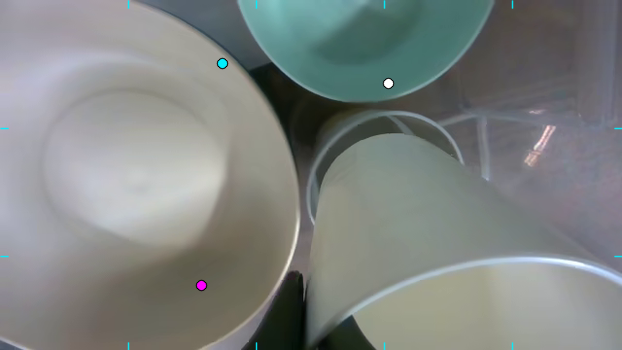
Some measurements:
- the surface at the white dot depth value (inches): 6.5
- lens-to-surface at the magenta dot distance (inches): 8.4
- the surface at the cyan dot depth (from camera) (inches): 5.9
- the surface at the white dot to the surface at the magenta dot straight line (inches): 6.9
